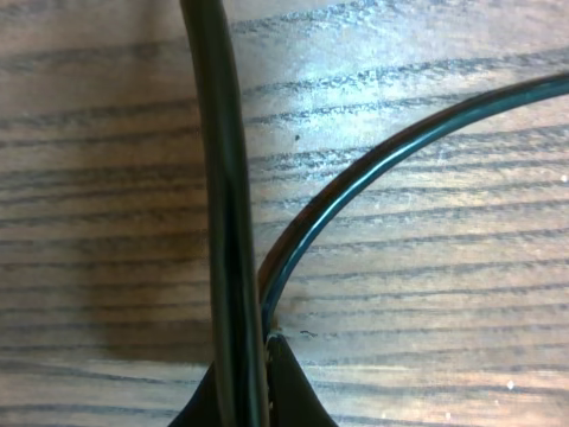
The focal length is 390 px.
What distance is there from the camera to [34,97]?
7.8 centimetres

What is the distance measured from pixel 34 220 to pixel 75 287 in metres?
0.02

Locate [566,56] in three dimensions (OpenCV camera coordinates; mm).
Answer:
(66, -37, 94)

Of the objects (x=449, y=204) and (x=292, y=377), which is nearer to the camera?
(x=292, y=377)

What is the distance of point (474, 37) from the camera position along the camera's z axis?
0.293 feet

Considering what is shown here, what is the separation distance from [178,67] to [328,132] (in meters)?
0.04

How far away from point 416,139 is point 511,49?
0.03 meters

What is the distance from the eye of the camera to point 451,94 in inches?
3.59

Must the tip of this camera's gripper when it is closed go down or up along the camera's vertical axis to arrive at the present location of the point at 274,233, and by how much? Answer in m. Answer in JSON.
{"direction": "up", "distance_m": 0.029}

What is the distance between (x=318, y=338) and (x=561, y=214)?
70 mm

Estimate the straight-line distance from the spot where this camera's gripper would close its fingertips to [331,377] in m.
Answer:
0.02

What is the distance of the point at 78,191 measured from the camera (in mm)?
83

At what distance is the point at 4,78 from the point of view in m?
0.08

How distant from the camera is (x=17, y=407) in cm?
9.1

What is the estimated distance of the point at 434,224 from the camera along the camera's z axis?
9.8 cm

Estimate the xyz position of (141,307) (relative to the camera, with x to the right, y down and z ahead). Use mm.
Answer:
(-34, 23, 90)

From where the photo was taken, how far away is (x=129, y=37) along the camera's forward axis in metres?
0.08

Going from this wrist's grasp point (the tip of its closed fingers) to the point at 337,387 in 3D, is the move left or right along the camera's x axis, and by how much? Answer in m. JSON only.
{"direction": "right", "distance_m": 0.021}

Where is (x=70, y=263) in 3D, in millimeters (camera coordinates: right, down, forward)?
(-49, 12, 86)

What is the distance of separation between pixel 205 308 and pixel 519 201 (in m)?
0.08

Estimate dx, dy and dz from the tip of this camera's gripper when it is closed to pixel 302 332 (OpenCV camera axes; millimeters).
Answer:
(11, -4, 4)

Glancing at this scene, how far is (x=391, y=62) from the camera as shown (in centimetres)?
8.8

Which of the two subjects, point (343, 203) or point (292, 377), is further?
point (343, 203)

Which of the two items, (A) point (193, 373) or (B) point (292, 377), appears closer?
(B) point (292, 377)

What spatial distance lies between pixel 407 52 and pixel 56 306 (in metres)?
0.10
